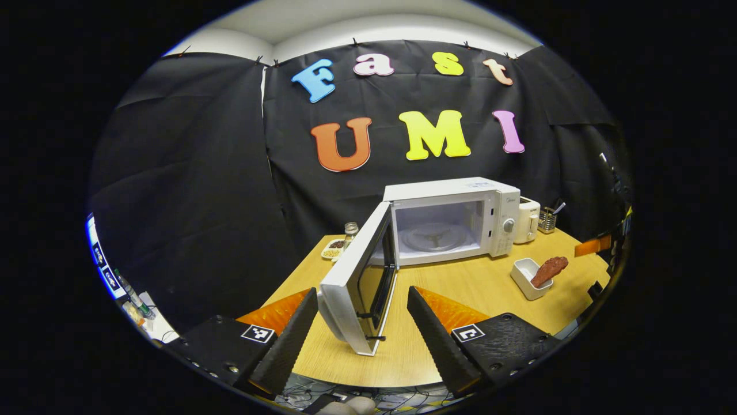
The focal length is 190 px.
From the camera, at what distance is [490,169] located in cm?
76.7

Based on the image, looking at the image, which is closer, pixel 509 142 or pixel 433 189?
pixel 433 189

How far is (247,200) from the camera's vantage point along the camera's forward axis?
27.21 inches

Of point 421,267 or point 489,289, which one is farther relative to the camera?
point 421,267

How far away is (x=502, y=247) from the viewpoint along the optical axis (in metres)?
0.429

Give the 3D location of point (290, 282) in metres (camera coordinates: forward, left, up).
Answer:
(0.473, 0.226, -0.244)

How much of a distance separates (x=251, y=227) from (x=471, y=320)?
0.853 m

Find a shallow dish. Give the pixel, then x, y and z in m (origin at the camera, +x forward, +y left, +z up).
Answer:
(334,252), at (0.635, 0.116, -0.171)

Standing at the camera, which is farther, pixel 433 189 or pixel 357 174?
pixel 357 174

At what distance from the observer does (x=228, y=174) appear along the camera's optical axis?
605mm

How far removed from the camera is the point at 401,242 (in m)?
0.581

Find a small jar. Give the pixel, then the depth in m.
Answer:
(349, 231), 0.376 m

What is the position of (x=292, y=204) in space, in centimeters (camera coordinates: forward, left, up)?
(87.5, 37.3, 3.3)

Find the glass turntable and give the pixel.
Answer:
(432,237)

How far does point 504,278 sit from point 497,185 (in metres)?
0.302

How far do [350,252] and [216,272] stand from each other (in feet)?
2.370

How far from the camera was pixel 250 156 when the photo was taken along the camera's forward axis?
0.688m

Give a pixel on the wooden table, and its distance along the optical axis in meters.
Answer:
[461, 288], 0.369 meters

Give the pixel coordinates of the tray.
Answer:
(525, 275)

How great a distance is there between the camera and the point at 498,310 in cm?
25.9

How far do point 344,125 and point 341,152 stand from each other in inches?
6.10

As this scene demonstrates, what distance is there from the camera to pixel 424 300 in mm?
113
